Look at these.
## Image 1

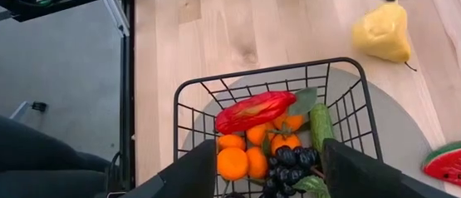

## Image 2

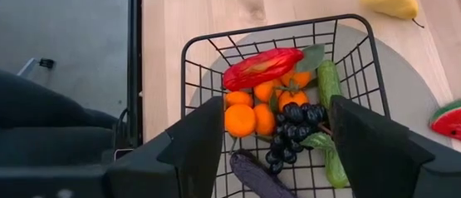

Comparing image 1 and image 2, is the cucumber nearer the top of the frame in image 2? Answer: yes
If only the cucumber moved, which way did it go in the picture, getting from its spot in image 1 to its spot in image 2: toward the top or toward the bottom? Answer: toward the top
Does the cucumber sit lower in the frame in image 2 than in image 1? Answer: no
